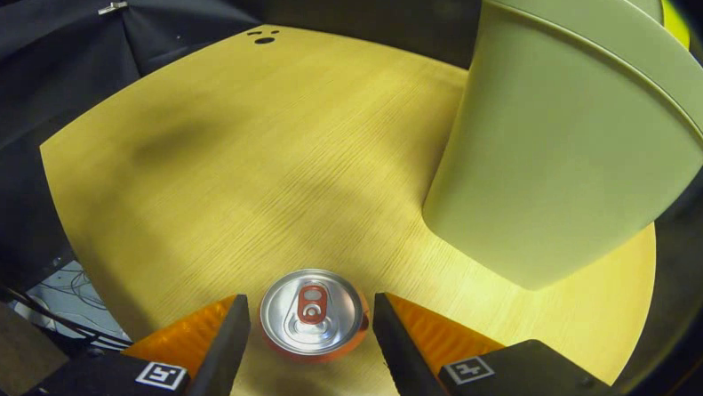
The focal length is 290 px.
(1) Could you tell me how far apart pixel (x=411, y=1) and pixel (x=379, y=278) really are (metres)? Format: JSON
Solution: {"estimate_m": 0.550}
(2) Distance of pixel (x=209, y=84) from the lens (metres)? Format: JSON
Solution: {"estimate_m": 0.447}
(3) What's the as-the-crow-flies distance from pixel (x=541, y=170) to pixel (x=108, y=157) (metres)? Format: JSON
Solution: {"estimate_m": 0.521}
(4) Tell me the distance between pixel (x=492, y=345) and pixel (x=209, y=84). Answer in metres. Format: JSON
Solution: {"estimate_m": 0.571}
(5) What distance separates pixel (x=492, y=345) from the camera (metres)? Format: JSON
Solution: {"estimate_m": 0.089}
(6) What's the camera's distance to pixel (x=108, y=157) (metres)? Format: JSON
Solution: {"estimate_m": 0.314}
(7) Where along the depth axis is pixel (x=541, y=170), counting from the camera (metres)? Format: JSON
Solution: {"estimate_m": 0.154}
